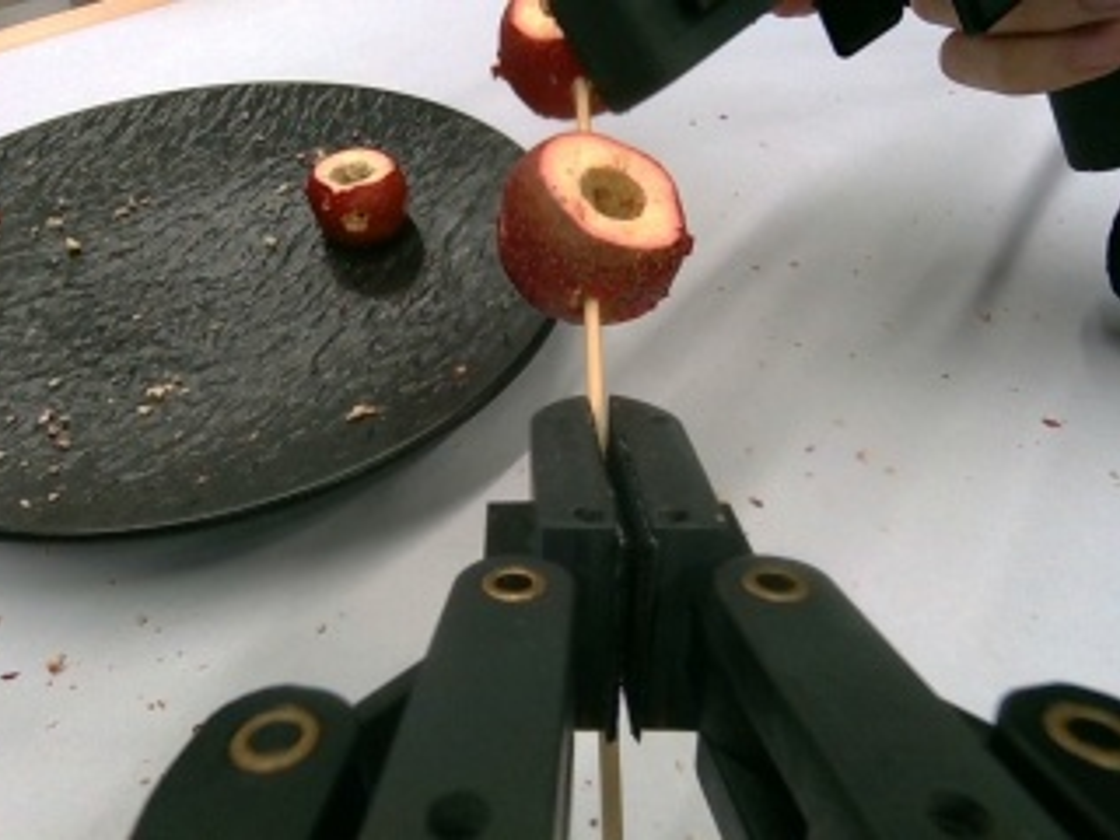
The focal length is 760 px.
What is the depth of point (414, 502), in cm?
18.1
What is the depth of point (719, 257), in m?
0.252
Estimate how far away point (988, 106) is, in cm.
33.2
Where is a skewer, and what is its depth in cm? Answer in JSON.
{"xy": [579, 96], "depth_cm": 14.8}
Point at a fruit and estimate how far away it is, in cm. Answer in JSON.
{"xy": [589, 225], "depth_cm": 9.6}
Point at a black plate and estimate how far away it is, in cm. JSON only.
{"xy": [40, 393], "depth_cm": 18.8}
